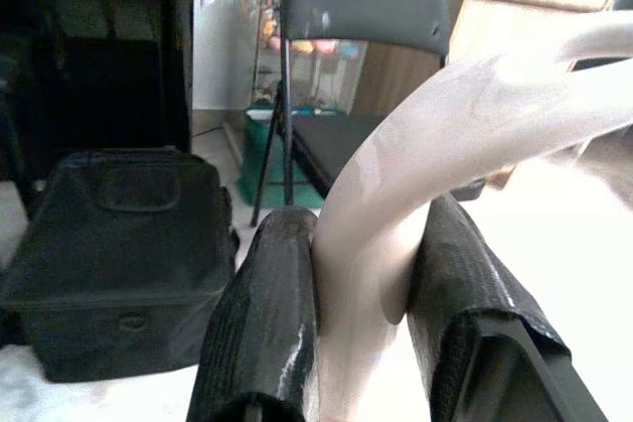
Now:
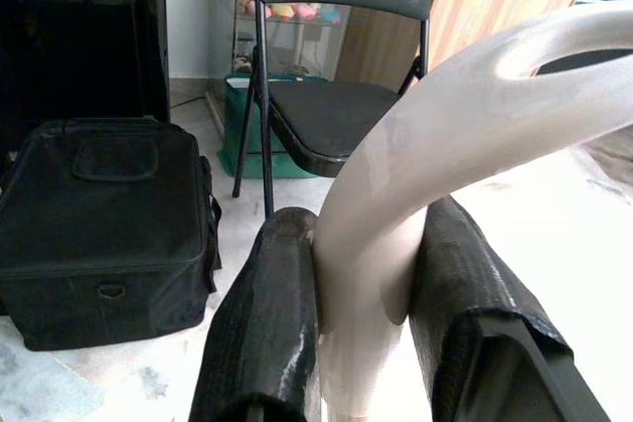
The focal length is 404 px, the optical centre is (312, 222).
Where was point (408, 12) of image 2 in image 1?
[426, 47]
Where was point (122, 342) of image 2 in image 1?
[140, 375]
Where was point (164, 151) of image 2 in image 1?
[186, 182]
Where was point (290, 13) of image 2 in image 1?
[309, 48]
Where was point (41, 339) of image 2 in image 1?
[61, 371]
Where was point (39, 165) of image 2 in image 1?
[65, 196]
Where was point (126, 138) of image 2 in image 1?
[149, 169]
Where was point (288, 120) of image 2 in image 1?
[310, 152]
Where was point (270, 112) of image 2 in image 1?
[293, 144]
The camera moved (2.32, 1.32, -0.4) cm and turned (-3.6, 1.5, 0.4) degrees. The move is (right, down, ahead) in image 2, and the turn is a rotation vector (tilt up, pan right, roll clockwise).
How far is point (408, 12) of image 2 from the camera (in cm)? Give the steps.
Same point in image 1: (426, 47)
Lens distortion: small
With the camera's turn undone = (426, 47) rotated by (3.6, -1.5, -0.4) degrees = (417, 17)
Shift in x = 417 − 408 = 9 px, too small to triangulate
Depth by eye ≈ 99.7 cm
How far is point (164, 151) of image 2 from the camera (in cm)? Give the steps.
Same point in image 1: (186, 182)
Lens distortion: small
With the camera's turn undone = (186, 182) rotated by (3.6, -1.5, -0.4) degrees = (173, 157)
Shift in x = 173 − 164 = 9 px, too small to triangulate
Depth by eye ≈ 97.9 cm
